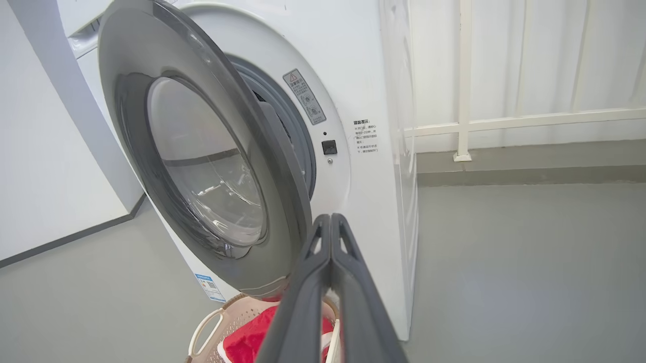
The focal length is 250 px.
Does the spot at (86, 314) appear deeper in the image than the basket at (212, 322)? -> Yes
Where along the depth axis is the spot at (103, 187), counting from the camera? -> Roughly 136.4 centimetres
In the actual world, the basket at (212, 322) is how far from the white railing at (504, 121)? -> Roughly 113.3 centimetres
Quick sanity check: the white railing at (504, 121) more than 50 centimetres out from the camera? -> Yes
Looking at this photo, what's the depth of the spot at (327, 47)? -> Roughly 29.1 centimetres
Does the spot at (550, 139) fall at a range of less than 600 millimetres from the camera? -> No
